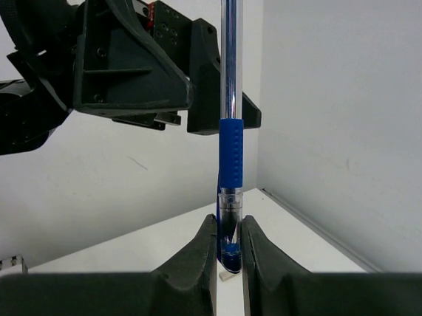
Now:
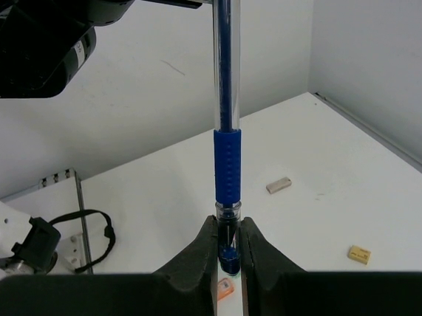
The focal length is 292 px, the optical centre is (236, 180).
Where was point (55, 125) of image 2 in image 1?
[11, 211]
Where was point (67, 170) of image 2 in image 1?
[14, 257]
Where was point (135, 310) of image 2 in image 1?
on the gripper
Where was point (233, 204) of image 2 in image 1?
moved
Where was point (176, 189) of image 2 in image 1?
hidden
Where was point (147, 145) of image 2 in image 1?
[103, 232]
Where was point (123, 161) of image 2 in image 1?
[76, 248]
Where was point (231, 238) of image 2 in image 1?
moved
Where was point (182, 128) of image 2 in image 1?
[140, 217]
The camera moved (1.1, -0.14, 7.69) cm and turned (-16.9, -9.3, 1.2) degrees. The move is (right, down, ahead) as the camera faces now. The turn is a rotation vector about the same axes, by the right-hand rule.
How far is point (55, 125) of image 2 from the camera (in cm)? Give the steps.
Same point in image 1: (11, 211)
Lens distortion: small
With the camera's turn undone = (11, 211) rotated by (16.9, 9.3, -1.2) degrees = (77, 129)
Parallax in x = 77 - 55 = 22 px
Pixels from centre = 77 - 236 = -159 px
Depth = (focal length * move right - pixels from centre * move ahead) / parallax = (292 * 1.1 - (-159) * 7.69) / 22 = (321.2 - (-1222.71)) / 22 = 1543.91 / 22 = 70.2 cm
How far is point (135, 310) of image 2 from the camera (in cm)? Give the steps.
Same point in image 1: it moves with the camera, so can't triangulate
Estimated depth ~ 3.2 cm
